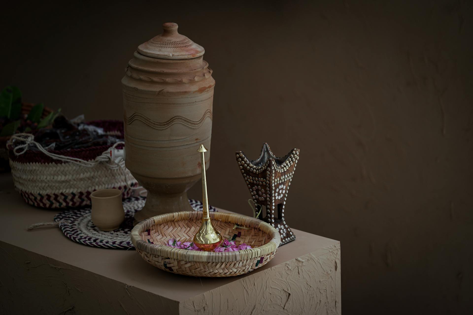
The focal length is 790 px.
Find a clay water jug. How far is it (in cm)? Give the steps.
Pixel: (167, 119)
Edges: (162, 212), (171, 23)
Span in pixels = √((171 - 162)² + (212 - 23)²) = 189 px
True span ≈ 41.8 cm
Distance from the camera = focal length × true span / span in pixels = 790 × 41.8 / 189 = 174.7 cm
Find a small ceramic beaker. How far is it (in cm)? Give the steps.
Pixel: (107, 209)
Edges: (105, 189), (109, 230)
Span in pixels = √((109 - 105)² + (230 - 189)²) = 41 px
True span ≈ 9.6 cm
Distance from the camera = focal length × true span / span in pixels = 790 × 9.6 / 41 = 185.0 cm
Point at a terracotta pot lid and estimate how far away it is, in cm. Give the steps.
Pixel: (171, 45)
Edges: (138, 46), (203, 47)
Span in pixels = √((203 - 138)² + (47 - 46)²) = 65 px
True span ≈ 14.2 cm
Distance from the camera = focal length × true span / span in pixels = 790 × 14.2 / 65 = 172.6 cm
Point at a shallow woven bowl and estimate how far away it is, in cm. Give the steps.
Pixel: (205, 260)
Edges: (132, 241), (278, 245)
Span in pixels = √((278 - 132)² + (245 - 241)²) = 146 px
True span ≈ 28.6 cm
Distance from the camera = focal length × true span / span in pixels = 790 × 28.6 / 146 = 154.8 cm
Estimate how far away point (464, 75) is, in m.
2.236
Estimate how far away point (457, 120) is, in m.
2.283
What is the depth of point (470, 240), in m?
2.314
